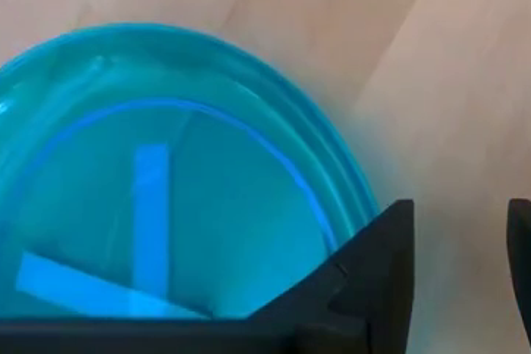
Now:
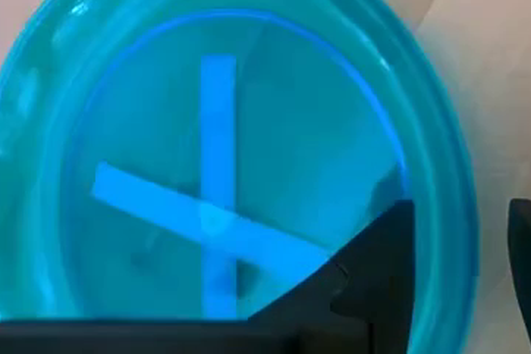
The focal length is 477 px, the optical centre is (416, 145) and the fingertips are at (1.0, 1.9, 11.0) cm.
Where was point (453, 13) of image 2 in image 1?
[379, 106]
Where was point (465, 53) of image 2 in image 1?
[390, 143]
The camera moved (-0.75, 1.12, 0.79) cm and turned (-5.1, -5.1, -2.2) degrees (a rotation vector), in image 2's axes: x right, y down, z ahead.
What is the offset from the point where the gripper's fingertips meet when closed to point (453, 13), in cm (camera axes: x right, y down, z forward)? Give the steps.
Match in image 1: (379, 106)
Lens distortion: small
With the camera's turn undone = (379, 106) rotated by (5.1, 5.1, 2.2) degrees = (424, 62)
Shift in y = 62 - 13 = 49 px
Pixels from centre = 62 - 145 = -83 px
Depth = (focal length * move down - pixels from centre * move ahead) / shift = (477 * 1.12 - (-83) * 0.79) / 49 = (534.24 - (-65.57)) / 49 = 599.81 / 49 = 12.2 cm
Right of the camera = (x - centre x) * depth / focal length = (453 - 416) * 12.2 / 477 = 0.9 cm
Down from the camera = (y - centre y) * depth / focal length = (13 - 145) * 12.2 / 477 = -3.4 cm
From the fingertips = (right, down, depth) - fingertips = (0.9, -3.4, 12.2) - (1.0, 1.9, 11.0) = (-0.1, -5.3, 1.2) cm
Is that point where the fingertips would close? no
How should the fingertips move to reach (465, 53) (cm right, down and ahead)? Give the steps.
Match in image 1: (390, 143)
Lens distortion: small
With the camera's turn undone = (390, 143) rotated by (5.1, 5.1, 2.2) degrees = (433, 100)
Shift in y = 100 - 53 = 47 px
Pixels from centre = 100 - 145 = -45 px
Depth = (focal length * move down - pixels from centre * move ahead) / shift = (477 * 1.12 - (-45) * 0.79) / 47 = (534.24 - (-35.55)) / 47 = 569.79 / 47 = 12.1 cm
Right of the camera = (x - centre x) * depth / focal length = (465 - 416) * 12.1 / 477 = 1.2 cm
Down from the camera = (y - centre y) * depth / focal length = (53 - 145) * 12.1 / 477 = -2.3 cm
From the fingertips = (right, down, depth) - fingertips = (1.2, -2.3, 12.1) - (1.0, 1.9, 11.0) = (0.2, -4.2, 1.1) cm
Is that point where the fingertips would close? no
